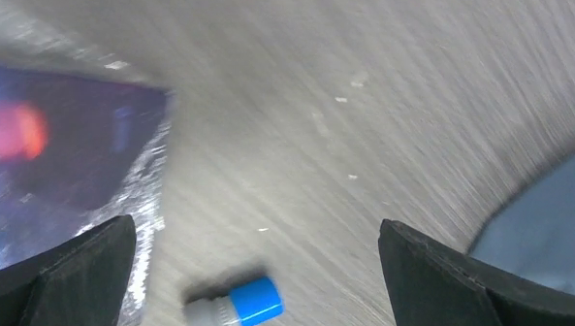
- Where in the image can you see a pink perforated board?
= Can't see any pink perforated board
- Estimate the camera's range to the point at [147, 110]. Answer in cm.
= 22.7
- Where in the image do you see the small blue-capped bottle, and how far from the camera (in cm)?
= [235, 309], 27.2 cm
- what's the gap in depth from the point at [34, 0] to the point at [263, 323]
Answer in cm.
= 9.7
